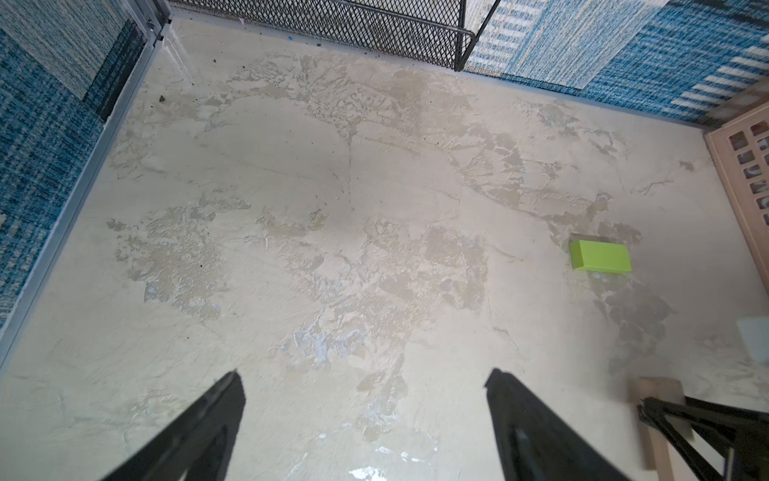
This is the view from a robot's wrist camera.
Euclidean distance to the lime-green block at [600, 257] from fingertips ... 32.9 centimetres
